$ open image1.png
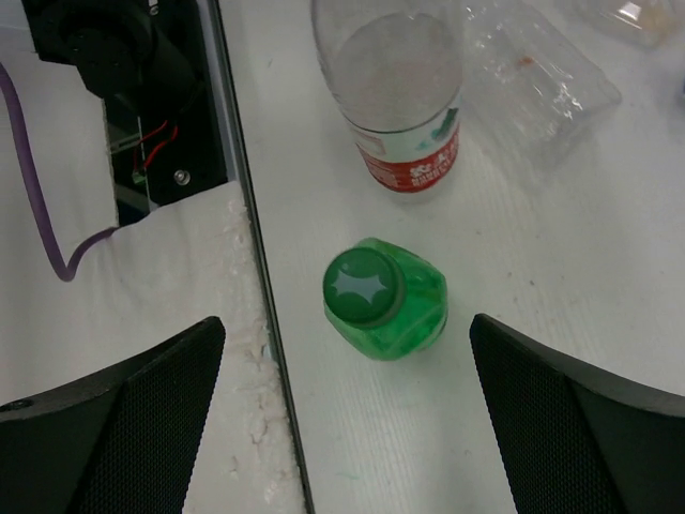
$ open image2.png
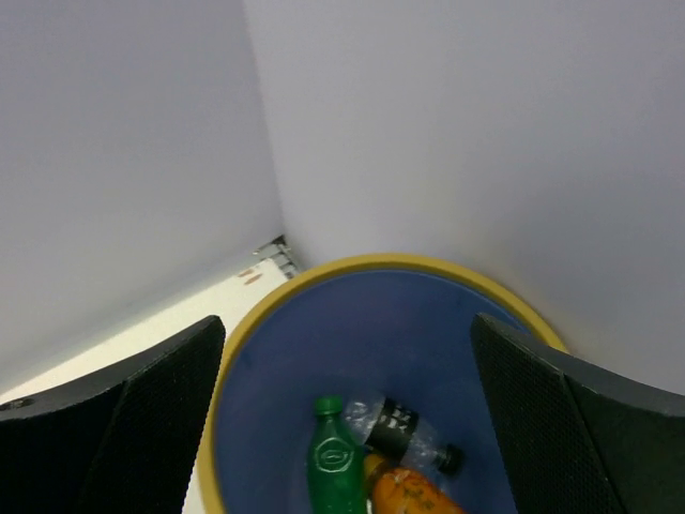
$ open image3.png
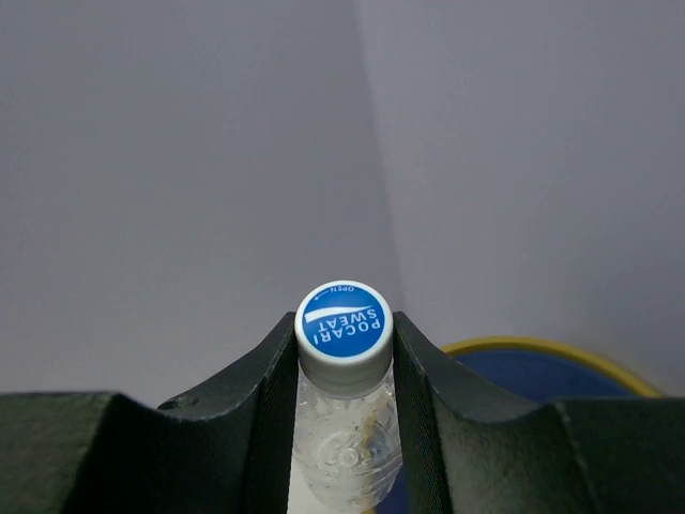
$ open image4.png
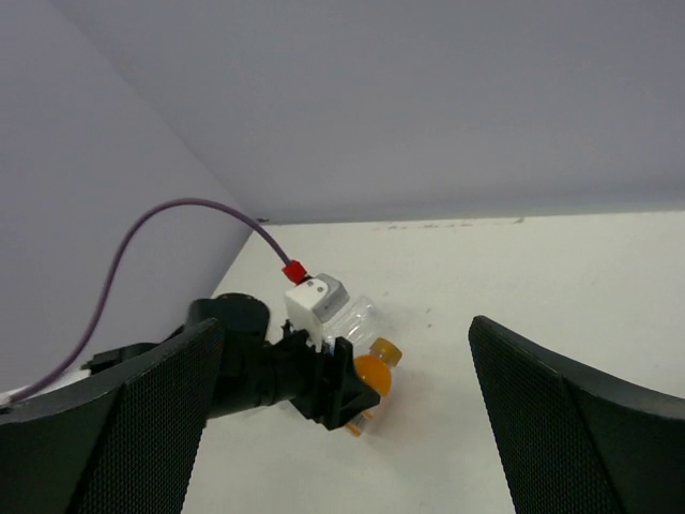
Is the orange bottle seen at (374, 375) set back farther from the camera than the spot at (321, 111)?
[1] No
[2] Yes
1
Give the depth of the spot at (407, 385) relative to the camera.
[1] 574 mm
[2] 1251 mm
1
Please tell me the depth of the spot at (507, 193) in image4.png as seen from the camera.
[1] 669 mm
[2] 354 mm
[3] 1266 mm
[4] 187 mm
1
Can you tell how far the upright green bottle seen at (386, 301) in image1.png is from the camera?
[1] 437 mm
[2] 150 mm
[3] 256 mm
2
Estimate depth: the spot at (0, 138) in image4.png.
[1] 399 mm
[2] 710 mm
2
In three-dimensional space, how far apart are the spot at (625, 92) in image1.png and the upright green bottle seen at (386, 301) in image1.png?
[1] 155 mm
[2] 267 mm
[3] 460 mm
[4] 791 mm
2
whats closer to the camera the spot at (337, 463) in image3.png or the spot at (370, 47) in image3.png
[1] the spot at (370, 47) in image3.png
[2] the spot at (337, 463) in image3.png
2
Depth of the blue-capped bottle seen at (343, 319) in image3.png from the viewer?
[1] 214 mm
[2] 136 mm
2
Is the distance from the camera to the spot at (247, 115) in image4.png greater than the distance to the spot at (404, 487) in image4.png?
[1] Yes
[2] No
1
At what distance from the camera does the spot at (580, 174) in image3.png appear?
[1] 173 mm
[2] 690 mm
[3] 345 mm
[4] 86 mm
3
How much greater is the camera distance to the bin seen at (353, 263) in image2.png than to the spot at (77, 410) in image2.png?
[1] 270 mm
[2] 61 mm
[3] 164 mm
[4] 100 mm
1
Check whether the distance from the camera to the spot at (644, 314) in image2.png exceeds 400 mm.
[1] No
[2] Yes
1
